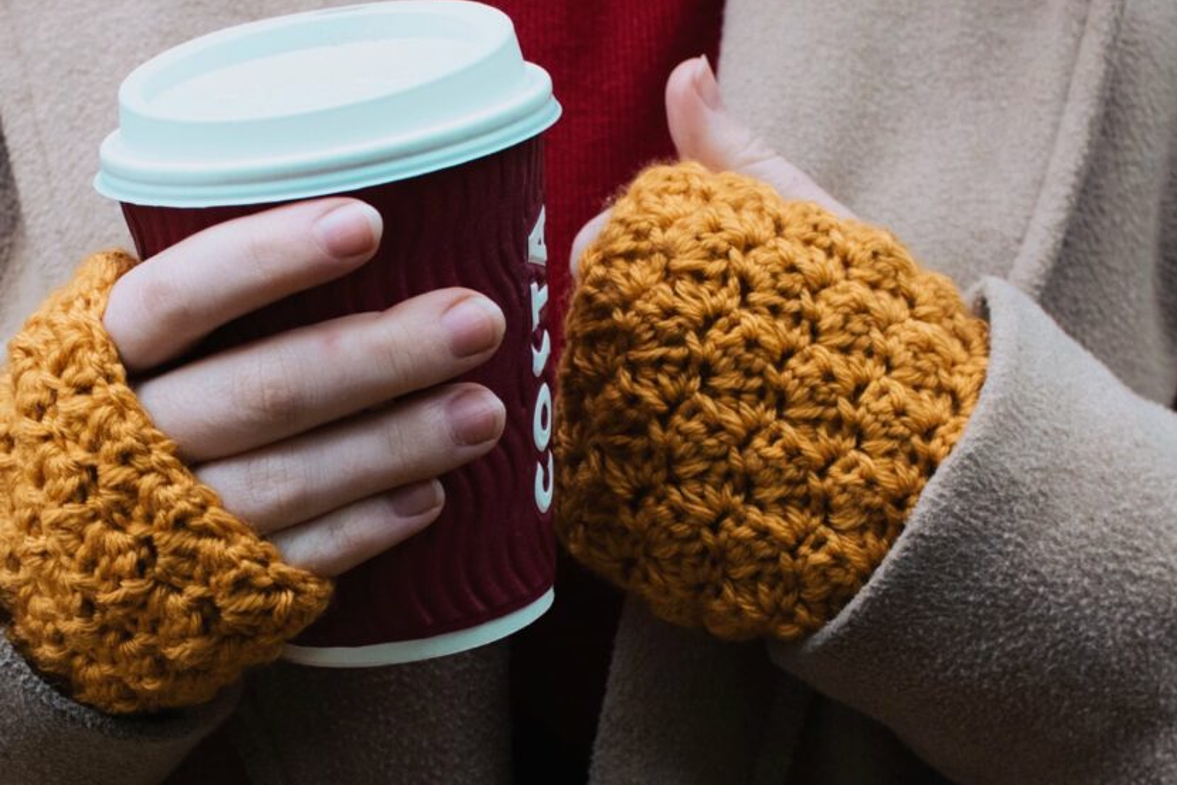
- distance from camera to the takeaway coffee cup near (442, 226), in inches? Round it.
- Close to 20 inches.
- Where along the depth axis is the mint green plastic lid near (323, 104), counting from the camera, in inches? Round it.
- Roughly 19 inches.
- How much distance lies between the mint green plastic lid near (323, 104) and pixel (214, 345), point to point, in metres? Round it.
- Close to 0.06 metres.
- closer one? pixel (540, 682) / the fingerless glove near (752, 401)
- The fingerless glove near (752, 401), I think.
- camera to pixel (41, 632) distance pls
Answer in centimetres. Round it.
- 54 centimetres from the camera.
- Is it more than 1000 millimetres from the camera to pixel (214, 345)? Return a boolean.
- False
